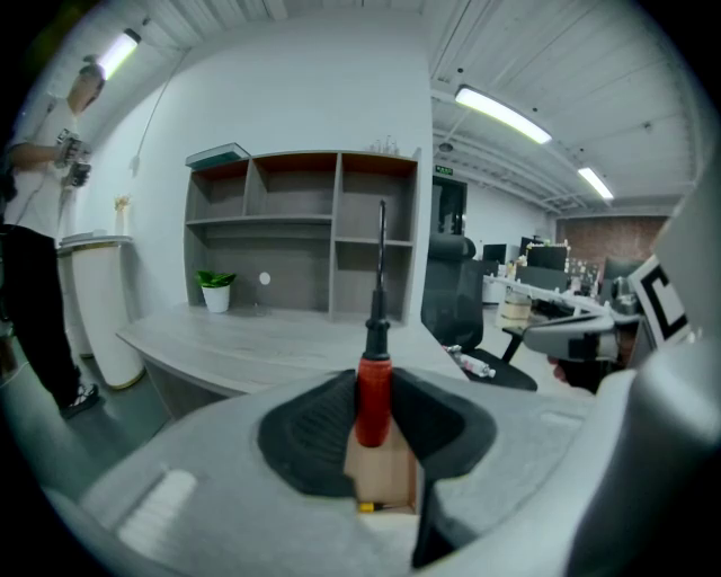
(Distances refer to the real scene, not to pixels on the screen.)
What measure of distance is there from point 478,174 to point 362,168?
3.324 m

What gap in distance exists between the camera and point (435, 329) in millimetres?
886

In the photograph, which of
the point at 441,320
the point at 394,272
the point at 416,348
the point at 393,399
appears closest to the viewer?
the point at 393,399

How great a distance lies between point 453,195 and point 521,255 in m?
1.907

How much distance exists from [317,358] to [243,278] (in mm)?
530

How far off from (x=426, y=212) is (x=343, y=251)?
0.357 metres

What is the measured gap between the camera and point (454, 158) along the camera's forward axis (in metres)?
2.361

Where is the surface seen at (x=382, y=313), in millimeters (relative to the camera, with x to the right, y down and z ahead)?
(9, 18, 106)

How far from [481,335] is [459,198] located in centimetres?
309.0

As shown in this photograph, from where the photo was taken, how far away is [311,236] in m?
0.600

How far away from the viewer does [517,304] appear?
1938mm

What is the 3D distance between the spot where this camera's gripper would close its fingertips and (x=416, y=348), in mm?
348

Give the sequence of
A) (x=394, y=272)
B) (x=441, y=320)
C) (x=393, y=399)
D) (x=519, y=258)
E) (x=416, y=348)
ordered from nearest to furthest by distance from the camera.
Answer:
(x=393, y=399) < (x=416, y=348) < (x=394, y=272) < (x=441, y=320) < (x=519, y=258)

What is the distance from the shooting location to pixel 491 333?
6.649 ft

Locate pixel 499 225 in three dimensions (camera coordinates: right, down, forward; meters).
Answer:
(2.752, -1.240, 2.934)

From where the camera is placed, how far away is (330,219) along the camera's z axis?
0.484 meters

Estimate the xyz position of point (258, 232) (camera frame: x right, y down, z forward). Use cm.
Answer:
(-42.5, -20.4, 58.0)

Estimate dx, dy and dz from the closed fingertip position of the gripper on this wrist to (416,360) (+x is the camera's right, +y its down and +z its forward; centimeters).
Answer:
(10.4, 12.0, 25.6)

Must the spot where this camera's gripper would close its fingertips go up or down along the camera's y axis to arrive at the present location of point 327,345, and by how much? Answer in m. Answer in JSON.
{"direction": "down", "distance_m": 0.099}

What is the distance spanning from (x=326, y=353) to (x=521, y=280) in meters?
2.554

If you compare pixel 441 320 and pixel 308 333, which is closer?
pixel 308 333

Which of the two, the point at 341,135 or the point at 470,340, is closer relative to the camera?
the point at 341,135

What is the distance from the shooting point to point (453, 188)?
302.6 cm

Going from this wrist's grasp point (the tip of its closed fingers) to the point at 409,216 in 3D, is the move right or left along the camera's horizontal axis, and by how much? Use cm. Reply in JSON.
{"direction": "right", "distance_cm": 13.3}

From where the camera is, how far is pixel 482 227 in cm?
294.6

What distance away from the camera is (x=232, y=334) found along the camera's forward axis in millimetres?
389
